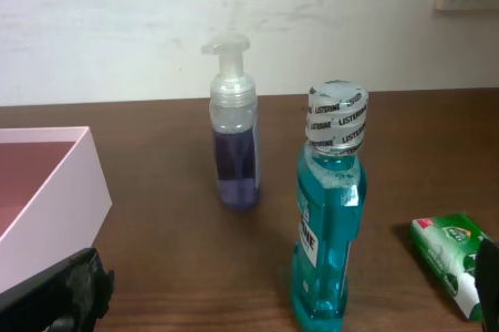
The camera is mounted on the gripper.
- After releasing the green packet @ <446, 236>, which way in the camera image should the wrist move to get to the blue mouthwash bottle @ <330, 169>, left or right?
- left
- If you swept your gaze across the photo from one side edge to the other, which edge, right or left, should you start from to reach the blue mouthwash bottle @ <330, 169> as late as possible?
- left
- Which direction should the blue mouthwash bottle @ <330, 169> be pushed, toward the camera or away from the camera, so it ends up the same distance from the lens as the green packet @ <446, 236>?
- away from the camera
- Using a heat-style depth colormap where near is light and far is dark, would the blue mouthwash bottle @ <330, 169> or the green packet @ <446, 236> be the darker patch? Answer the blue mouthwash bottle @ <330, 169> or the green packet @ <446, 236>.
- the green packet
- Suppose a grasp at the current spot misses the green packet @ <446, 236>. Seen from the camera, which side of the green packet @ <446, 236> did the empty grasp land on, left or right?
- left
